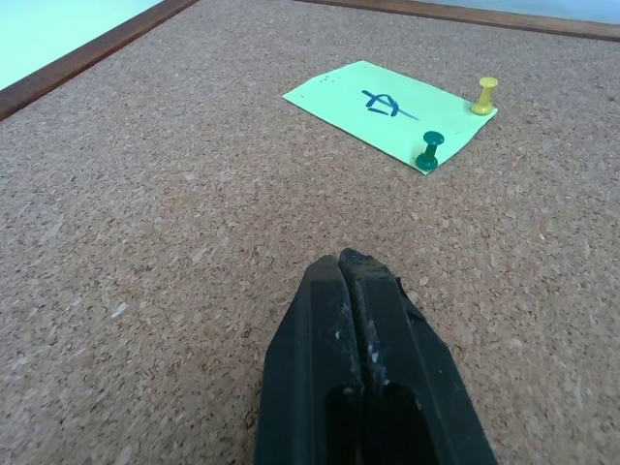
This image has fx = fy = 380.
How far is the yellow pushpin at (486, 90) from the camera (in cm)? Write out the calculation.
Physical size ≈ 1.4 cm
Opposite edges: (480, 114), (491, 77)
Size in pixels = √((491 - 480)² + (114 - 77)²) = 39 px
Depth = focal length · physical size / size in pixels = 380 · 1.4 / 39 = 13.6 cm
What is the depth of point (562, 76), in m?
0.180
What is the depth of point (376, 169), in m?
0.137
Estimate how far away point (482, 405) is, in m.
0.085
